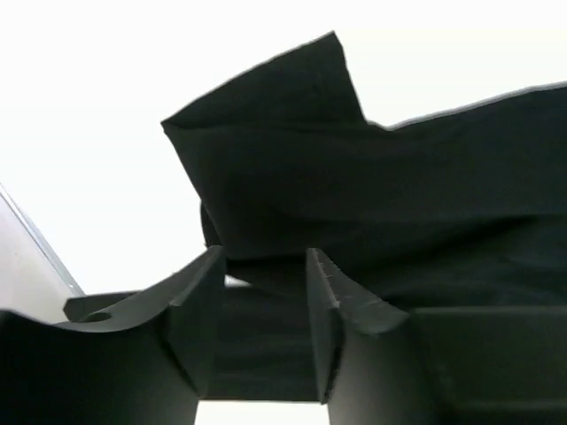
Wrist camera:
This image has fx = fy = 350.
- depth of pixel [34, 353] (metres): 0.038
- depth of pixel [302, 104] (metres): 0.228
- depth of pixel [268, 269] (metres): 0.274
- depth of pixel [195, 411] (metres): 0.097
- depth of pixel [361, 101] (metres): 0.228
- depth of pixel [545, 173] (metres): 0.228
